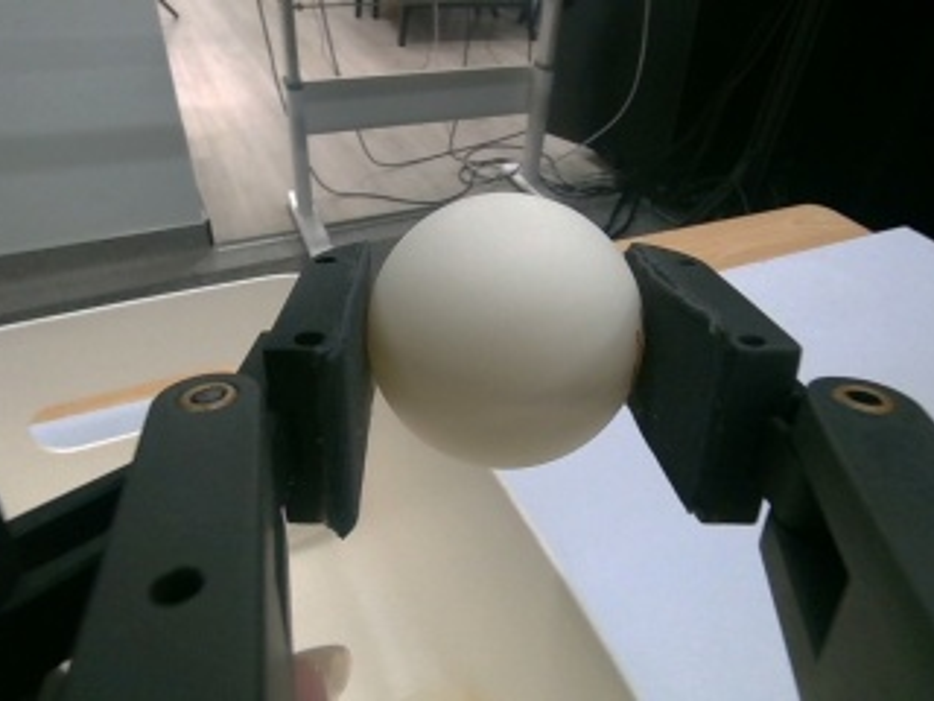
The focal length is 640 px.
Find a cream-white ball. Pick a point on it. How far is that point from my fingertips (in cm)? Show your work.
Where the fingertips would meet: pixel (485, 323), depth ≈ 10.8 cm
Cream-white ball: pixel (503, 328), depth ≈ 9.5 cm
Forward = object depth - fingertip depth = 9.5 - 10.8 = -1.3 cm
Right of the fingertips ≈ 0.2 cm
Down from the fingertips ≈ 0.1 cm
Total distance = √(forward² + right² + down²) = √((-1.3)² + 0.2² + 0.1²) = 1.3 cm
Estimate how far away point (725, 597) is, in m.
0.31
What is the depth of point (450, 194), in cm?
230.7
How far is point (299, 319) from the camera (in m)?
0.09
